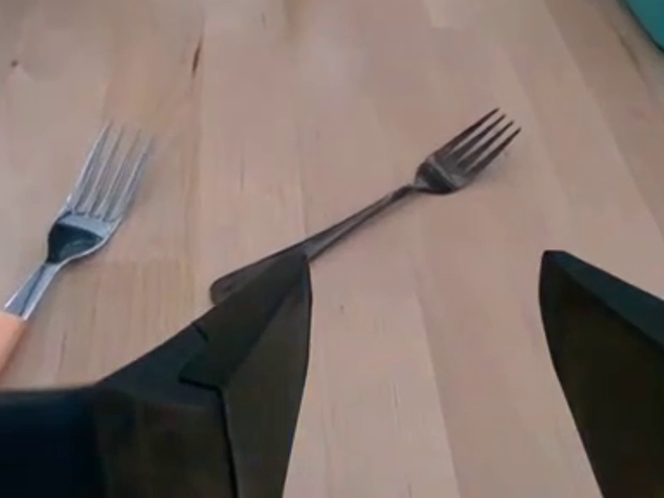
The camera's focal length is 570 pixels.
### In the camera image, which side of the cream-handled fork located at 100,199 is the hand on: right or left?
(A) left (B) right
B

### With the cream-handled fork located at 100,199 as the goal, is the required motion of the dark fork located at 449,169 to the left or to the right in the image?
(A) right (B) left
B

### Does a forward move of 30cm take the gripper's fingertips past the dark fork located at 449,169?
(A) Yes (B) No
A

